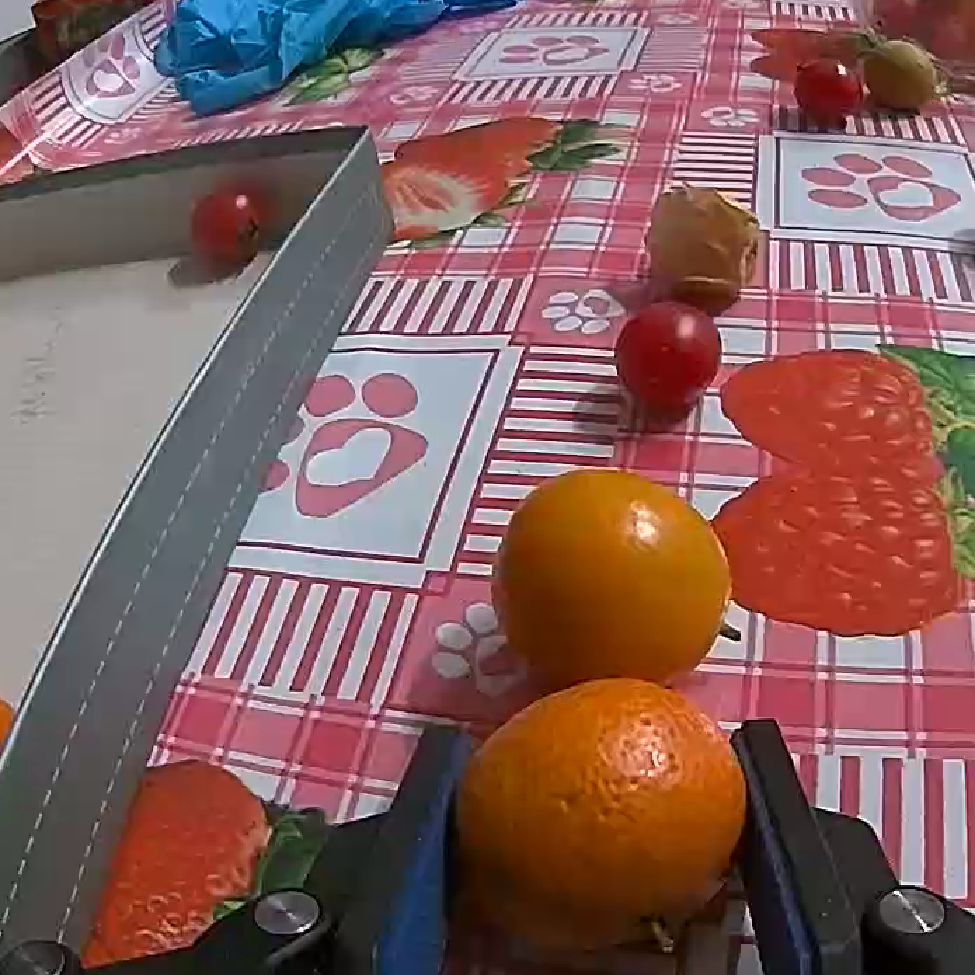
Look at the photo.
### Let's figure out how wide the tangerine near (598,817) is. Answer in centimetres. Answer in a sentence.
I'd estimate 3.4 cm.

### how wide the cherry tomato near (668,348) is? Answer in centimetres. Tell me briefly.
2.0 cm

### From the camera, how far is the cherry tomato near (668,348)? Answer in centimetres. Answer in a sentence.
I'd say 17.0 cm.

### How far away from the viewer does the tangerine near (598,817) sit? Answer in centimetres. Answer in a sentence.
It's about 9.0 cm away.

